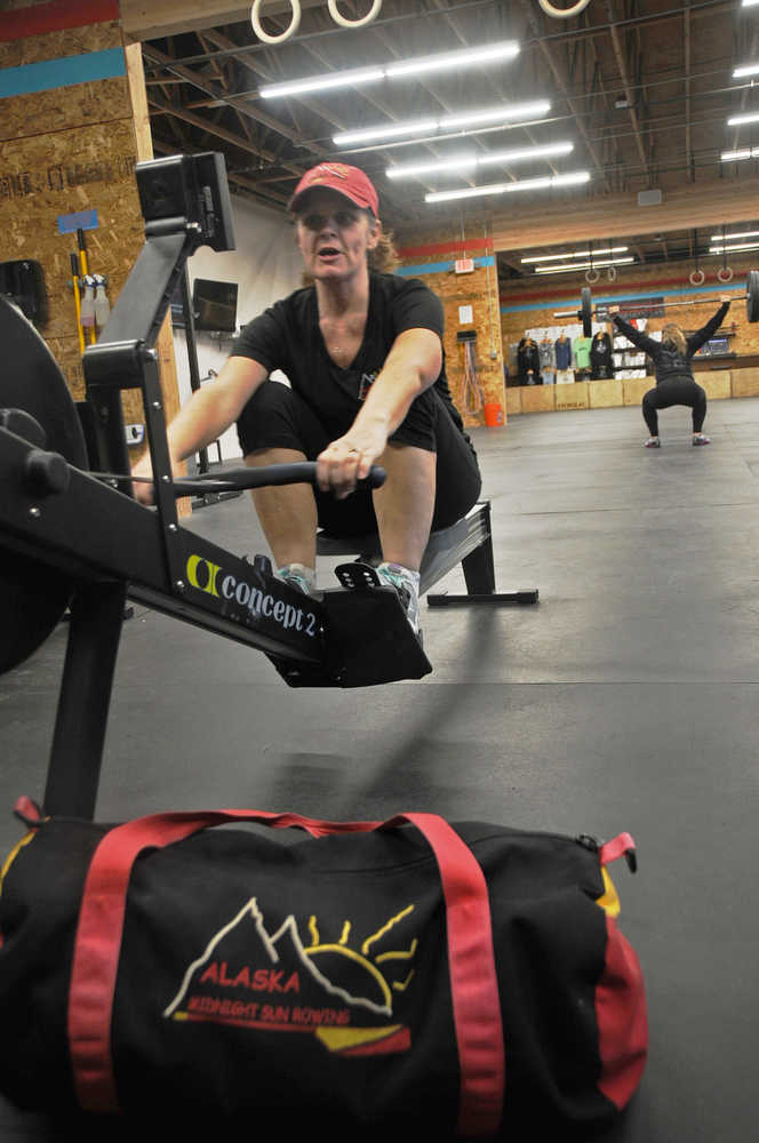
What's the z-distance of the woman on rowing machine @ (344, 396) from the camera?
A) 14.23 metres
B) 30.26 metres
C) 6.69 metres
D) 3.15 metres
D) 3.15 metres
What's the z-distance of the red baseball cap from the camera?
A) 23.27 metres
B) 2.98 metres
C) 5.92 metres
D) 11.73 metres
B) 2.98 metres
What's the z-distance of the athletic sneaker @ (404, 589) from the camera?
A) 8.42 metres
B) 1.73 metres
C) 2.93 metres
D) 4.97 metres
C) 2.93 metres
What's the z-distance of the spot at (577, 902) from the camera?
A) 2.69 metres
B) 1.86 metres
B) 1.86 metres
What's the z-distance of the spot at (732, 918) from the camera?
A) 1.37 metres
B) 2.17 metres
B) 2.17 metres
